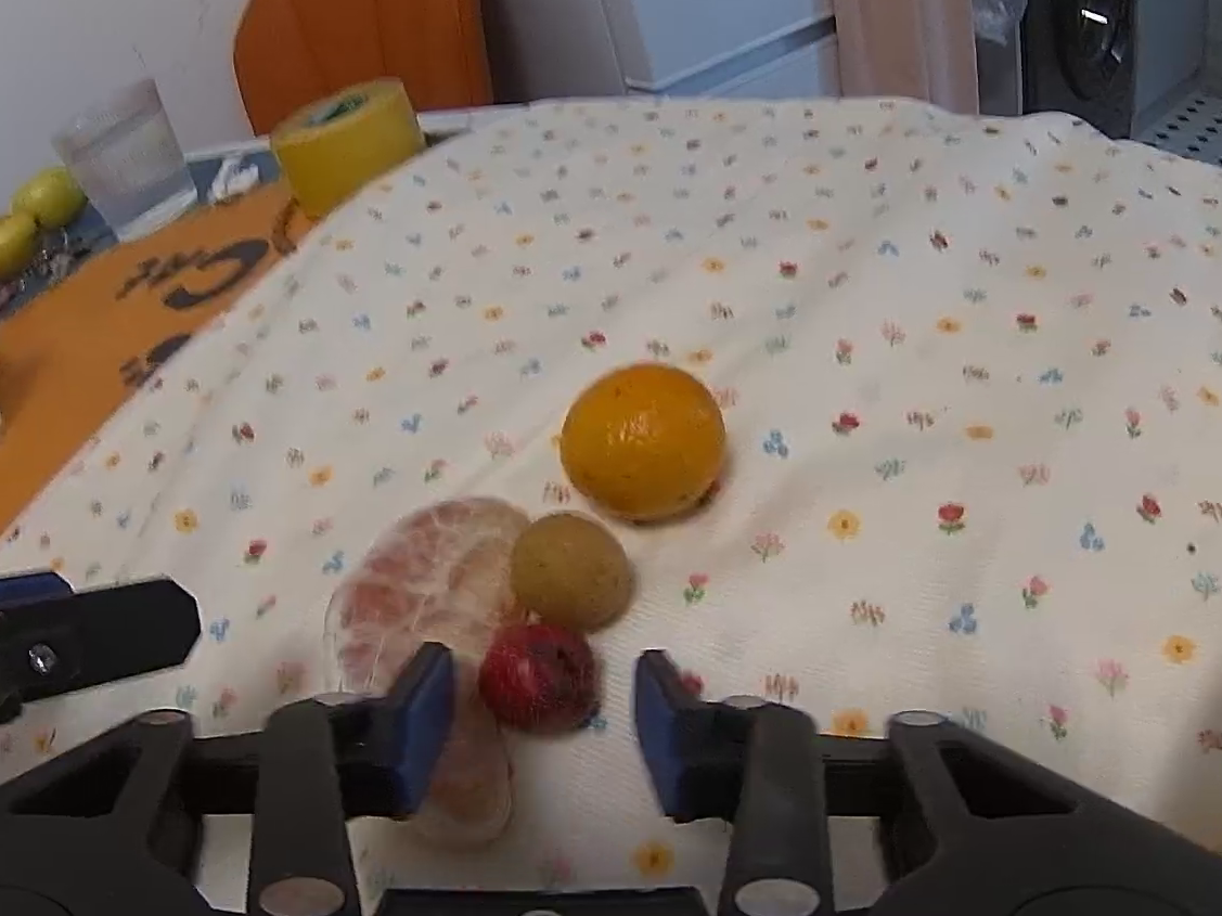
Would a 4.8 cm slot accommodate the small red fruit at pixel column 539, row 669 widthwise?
yes

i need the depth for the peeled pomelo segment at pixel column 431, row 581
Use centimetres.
19

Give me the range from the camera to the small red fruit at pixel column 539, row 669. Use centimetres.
16

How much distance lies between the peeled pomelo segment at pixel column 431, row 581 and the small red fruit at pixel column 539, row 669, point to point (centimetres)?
4

